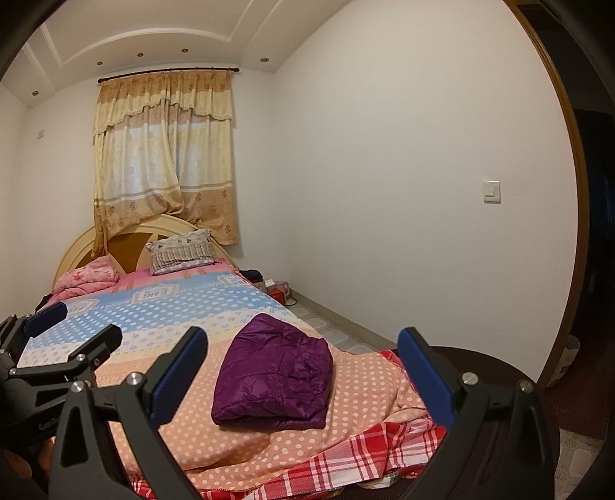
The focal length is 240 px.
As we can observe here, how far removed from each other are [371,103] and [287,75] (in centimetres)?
128.4

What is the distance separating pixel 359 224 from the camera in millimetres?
1516

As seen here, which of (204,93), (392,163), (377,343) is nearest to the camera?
(392,163)

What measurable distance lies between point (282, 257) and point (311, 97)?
1.627 meters

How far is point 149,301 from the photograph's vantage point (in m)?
1.038

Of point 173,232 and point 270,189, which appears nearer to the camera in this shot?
point 173,232

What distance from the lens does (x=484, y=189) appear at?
74.6cm

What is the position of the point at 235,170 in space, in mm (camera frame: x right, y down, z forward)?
(-632, -884, 2135)

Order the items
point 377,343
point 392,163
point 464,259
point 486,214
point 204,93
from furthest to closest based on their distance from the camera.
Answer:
point 204,93, point 377,343, point 392,163, point 464,259, point 486,214

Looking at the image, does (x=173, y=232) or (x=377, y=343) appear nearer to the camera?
(x=377, y=343)

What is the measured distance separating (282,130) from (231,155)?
1.892 feet

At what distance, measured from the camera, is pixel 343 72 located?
4.185ft

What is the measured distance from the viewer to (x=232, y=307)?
3.142 feet

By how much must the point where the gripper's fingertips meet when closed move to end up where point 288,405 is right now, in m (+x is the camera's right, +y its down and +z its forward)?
(-0.021, 0.212, 0.219)

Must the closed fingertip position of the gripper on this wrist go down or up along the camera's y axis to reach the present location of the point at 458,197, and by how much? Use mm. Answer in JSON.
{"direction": "up", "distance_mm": 331}

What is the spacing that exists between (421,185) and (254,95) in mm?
2061

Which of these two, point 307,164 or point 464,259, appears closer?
point 464,259

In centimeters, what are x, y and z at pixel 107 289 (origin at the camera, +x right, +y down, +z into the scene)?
(-138.1, 20.2, 126.1)

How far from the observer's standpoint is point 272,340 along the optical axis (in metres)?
0.541

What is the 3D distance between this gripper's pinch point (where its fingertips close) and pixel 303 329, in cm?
69.9

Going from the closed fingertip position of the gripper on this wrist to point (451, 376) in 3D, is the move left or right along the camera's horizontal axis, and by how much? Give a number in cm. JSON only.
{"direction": "right", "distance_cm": 5.7}

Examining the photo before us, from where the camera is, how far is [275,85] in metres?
2.078

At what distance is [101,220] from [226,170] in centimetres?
128.5

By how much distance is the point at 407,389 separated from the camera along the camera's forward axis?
1.305ft

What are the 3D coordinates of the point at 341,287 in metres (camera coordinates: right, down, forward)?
(0.322, 0.204, 1.806)

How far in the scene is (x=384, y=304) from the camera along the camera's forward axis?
144.1cm

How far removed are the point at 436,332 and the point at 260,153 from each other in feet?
7.236
